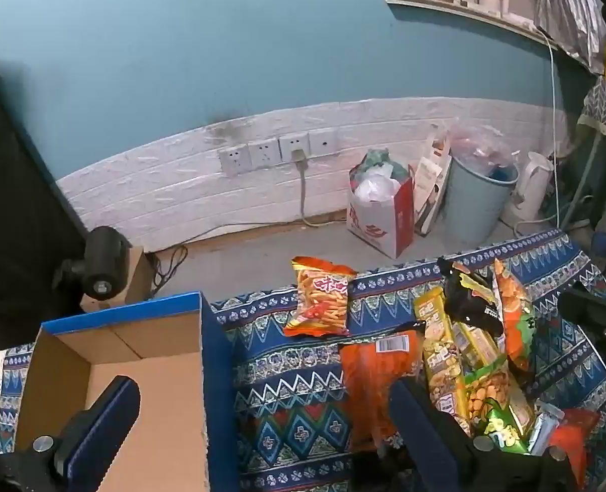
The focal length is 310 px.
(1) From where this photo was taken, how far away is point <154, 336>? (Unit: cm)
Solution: 32 cm or so.
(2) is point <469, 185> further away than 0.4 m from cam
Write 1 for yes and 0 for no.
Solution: 1
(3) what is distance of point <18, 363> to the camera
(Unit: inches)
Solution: I'd estimate 13 in.
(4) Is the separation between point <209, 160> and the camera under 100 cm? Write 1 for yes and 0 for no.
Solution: 1
